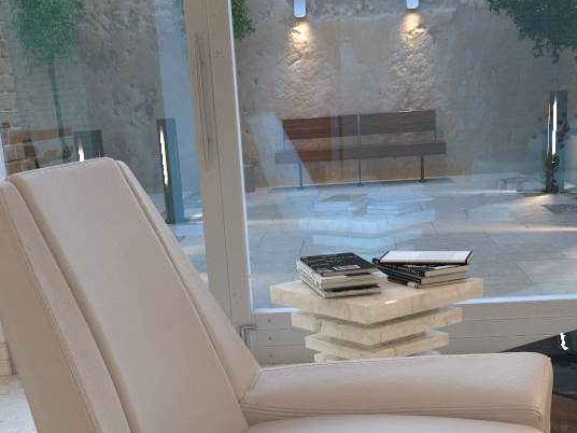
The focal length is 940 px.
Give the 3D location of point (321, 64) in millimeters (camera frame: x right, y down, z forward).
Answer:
(128, -578, 3954)

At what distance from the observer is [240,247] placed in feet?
13.1

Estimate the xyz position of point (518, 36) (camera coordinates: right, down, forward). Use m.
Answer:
(0.88, -0.67, 3.89)

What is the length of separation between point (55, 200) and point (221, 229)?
2264mm

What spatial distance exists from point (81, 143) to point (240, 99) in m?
0.69

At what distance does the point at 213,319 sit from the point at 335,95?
6.82ft

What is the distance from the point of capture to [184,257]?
2048 mm

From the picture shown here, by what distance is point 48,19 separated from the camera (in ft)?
13.1

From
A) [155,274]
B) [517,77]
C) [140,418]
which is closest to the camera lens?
[140,418]

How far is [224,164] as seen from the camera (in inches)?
156

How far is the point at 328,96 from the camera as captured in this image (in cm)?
397

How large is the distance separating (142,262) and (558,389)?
114 cm

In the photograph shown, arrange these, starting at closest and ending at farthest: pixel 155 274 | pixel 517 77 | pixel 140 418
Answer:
1. pixel 140 418
2. pixel 155 274
3. pixel 517 77

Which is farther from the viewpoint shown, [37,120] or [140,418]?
[37,120]

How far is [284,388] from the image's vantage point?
2041mm

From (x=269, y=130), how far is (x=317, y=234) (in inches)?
17.9

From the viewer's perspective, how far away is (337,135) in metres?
3.98

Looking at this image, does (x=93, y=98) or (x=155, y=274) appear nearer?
(x=155, y=274)

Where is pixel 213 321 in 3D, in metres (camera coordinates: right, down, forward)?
(-0.16, 0.22, 2.03)

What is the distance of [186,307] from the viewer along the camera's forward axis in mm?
1957

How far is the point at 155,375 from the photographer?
1.78 m

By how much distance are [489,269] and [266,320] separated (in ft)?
3.15

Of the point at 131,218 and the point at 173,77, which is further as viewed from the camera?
the point at 173,77
